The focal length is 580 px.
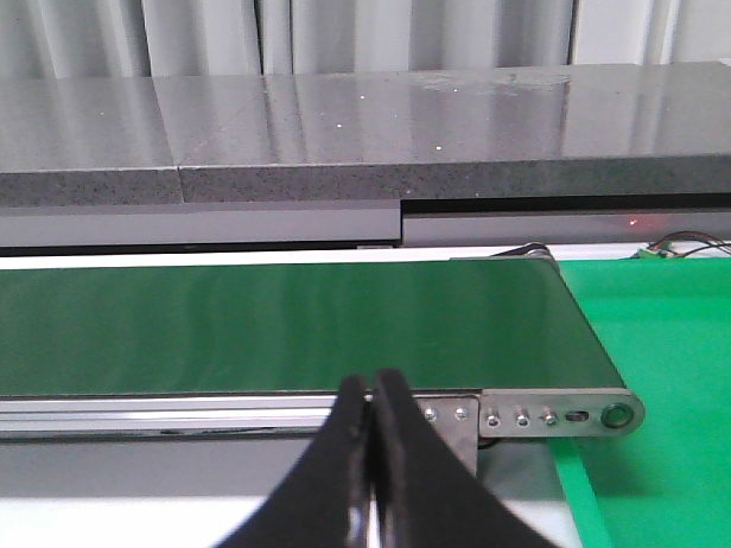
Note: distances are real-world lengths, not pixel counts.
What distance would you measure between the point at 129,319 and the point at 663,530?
32.4 cm

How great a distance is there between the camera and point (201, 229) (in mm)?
611

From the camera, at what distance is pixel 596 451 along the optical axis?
1.114 ft

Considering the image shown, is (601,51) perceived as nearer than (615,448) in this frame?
No

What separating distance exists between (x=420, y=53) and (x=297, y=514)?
1.00m

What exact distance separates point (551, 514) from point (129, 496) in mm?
233

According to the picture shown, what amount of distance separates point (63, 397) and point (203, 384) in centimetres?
7.3

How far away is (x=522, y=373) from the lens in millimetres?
305

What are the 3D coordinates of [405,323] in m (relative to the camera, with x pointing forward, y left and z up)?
(0.353, -0.024, -0.030)

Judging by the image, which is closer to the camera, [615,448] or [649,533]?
[649,533]

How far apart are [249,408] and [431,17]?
83.8 centimetres

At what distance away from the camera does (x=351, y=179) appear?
0.57 m

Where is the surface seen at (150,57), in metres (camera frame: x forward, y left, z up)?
(1.017, 0.375, 0.377)

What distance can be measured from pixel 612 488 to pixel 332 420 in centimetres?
27.8

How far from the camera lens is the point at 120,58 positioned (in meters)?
1.00

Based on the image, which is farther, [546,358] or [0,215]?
[0,215]

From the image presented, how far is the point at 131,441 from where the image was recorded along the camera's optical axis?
1.210 ft

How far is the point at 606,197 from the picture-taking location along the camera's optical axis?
57.5 cm

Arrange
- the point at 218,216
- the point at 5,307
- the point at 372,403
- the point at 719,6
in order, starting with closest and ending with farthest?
the point at 372,403
the point at 5,307
the point at 218,216
the point at 719,6

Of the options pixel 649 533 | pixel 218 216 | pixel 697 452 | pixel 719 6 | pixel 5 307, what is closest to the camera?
pixel 649 533

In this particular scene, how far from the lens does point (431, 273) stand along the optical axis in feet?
1.34

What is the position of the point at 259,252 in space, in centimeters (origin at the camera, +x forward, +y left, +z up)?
(62.1, 11.3, 2.4)

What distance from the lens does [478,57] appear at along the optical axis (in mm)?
993
